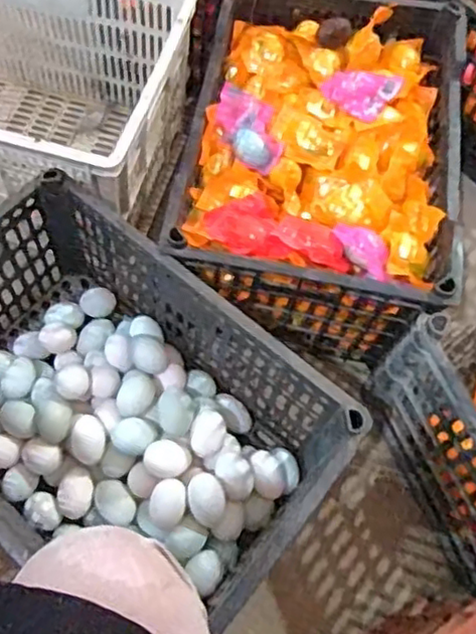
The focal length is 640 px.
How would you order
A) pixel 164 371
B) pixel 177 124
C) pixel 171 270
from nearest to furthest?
pixel 171 270 < pixel 164 371 < pixel 177 124

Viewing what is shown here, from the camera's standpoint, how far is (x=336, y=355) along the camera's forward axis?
874 mm

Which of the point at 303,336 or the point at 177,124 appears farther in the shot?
the point at 177,124

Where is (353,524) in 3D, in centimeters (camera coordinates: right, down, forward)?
(13.3, 24.5, 80.8)

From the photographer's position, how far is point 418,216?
773 mm

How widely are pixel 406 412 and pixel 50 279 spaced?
0.478 metres

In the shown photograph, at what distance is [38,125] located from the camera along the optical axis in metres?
1.000

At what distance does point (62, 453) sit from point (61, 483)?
0.109ft

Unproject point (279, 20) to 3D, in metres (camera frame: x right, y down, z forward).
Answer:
(0.057, -0.417, 0.884)

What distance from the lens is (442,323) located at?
0.659 metres

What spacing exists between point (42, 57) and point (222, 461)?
0.696 m

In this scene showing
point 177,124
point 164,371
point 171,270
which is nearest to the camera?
point 171,270

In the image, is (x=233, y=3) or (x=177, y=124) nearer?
(x=233, y=3)

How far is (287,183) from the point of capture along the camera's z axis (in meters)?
0.758

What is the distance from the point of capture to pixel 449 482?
2.442ft

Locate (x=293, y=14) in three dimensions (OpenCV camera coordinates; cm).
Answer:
(7.7, -42.6, 88.6)

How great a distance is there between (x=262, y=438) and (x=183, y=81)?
509 mm

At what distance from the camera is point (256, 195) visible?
741 mm

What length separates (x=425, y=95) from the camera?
2.848ft

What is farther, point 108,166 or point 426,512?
point 426,512

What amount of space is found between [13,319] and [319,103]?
488 millimetres

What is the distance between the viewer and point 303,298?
0.756m

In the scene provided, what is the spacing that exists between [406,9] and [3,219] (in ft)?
1.972
